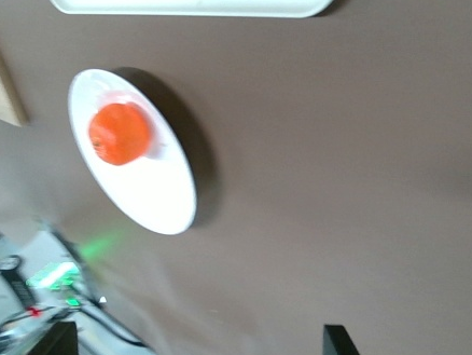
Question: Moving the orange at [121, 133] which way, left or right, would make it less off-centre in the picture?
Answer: right

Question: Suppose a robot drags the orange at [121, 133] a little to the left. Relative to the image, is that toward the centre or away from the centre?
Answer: away from the centre

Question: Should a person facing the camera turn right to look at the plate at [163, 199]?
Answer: yes

